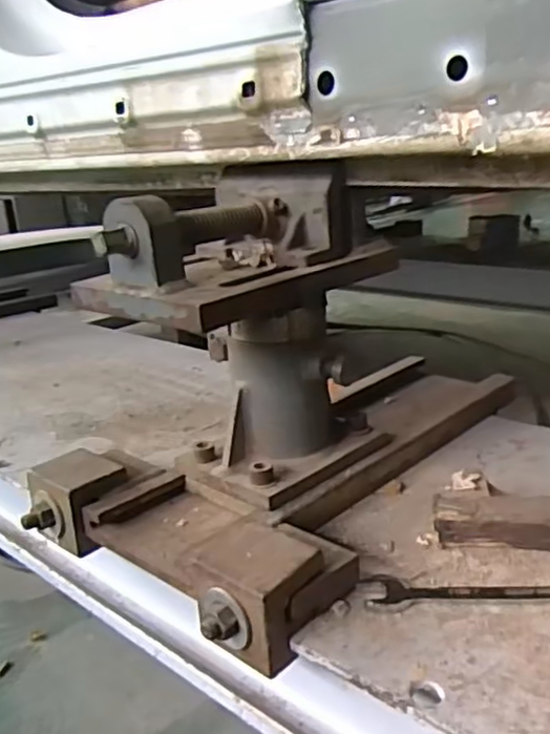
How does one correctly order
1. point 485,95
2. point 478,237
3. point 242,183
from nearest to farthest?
point 485,95
point 242,183
point 478,237

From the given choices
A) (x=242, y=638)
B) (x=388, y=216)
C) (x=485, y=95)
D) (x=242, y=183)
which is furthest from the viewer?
(x=388, y=216)

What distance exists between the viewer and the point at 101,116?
2.503 ft

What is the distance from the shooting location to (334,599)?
1.829 feet

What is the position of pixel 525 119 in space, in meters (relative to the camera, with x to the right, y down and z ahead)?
(0.161, -0.159, 0.457)

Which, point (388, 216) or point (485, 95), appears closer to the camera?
point (485, 95)

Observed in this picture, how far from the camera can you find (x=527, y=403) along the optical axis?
93.69 inches

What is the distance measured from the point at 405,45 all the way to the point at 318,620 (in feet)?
1.421

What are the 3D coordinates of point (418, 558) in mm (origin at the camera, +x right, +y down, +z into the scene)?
(129, 172, 620)

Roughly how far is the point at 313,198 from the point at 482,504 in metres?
0.318

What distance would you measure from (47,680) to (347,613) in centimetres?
98.9

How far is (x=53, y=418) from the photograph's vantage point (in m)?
1.022

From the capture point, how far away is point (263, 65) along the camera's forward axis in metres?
0.588

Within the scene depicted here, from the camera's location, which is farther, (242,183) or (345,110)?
(242,183)

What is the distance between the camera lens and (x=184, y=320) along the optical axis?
0.536 m

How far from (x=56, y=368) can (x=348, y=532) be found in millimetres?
783

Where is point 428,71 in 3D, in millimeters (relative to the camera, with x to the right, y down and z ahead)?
(107, -205, 497)

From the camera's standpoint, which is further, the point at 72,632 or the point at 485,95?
the point at 72,632

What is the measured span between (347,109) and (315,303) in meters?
0.185

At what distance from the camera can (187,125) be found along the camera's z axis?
0.686 metres

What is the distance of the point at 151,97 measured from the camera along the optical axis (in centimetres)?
70.1

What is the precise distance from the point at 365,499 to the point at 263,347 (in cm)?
19.7

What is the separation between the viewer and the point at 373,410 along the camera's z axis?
0.922 meters
